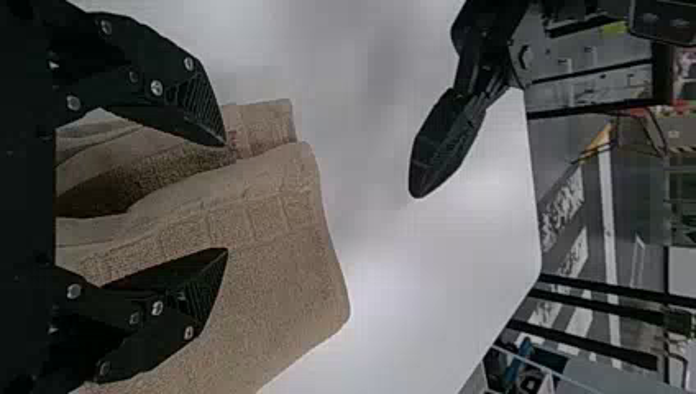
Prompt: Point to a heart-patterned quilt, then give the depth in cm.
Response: The camera can't see the heart-patterned quilt from here.

Prompt: How far from the camera would you say the spot at pixel (102, 146) is? Use cm.
Response: 21.3 centimeters

Prompt: What distance is there between the spot at pixel (632, 263) and the spot at pixel (517, 168)? Use cm.
Response: 698.5 centimeters

Prompt: The towel at (271, 263) is how far from the camera? Use cm.
Response: 28.9 centimeters

